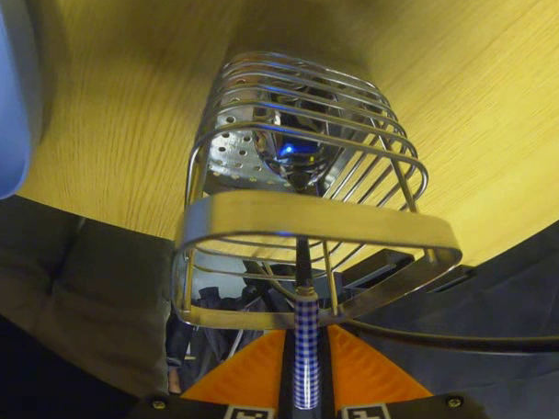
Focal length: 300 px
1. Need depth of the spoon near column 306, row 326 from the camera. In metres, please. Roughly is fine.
0.11 metres
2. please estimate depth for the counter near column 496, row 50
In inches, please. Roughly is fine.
4 inches
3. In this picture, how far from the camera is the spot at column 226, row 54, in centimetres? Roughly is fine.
12 centimetres
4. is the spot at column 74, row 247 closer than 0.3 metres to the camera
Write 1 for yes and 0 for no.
0
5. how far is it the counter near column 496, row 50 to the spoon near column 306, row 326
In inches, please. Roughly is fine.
7 inches
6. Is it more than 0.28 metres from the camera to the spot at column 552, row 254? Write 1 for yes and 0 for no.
1
